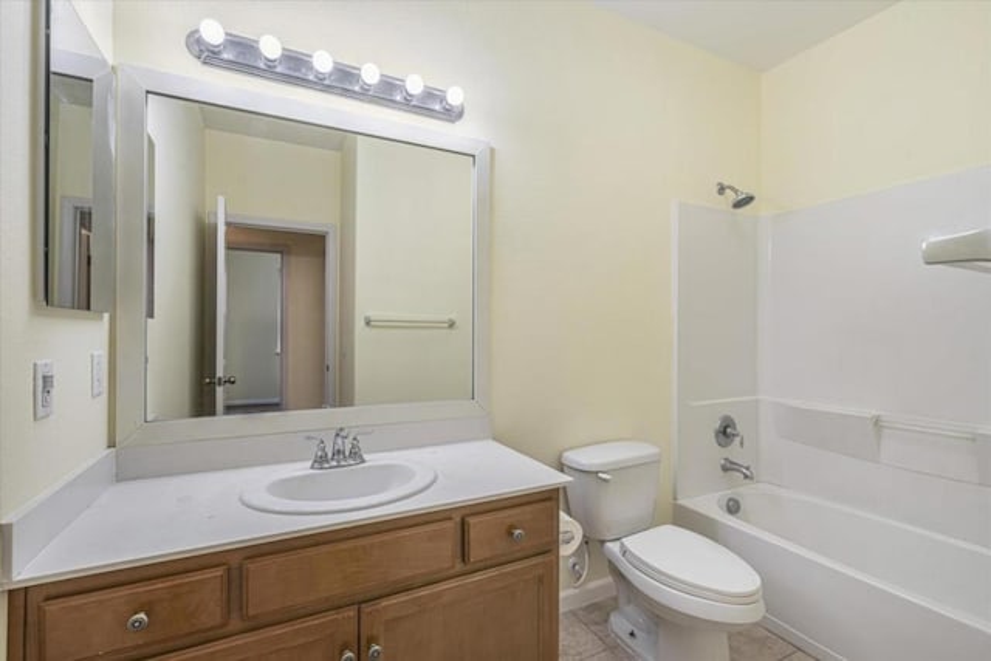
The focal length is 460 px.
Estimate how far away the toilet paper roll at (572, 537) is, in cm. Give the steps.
Endpoints: (563, 511), (563, 557)
Actual size ≈ 16.4 cm
Size in the image = 557 − 511 = 46 px
Depth = focal length × actual size ÷ size in the image = 460 × 16.4 ÷ 46 = 164.0 cm
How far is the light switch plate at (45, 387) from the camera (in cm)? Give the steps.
Endpoints: (43, 360), (44, 419)
Actual size ≈ 11.8 cm
Size in the image = √((44 − 43)² + (419 − 360)²) = 59 px
Depth = focal length × actual size ÷ size in the image = 460 × 11.8 ÷ 59 = 92.0 cm
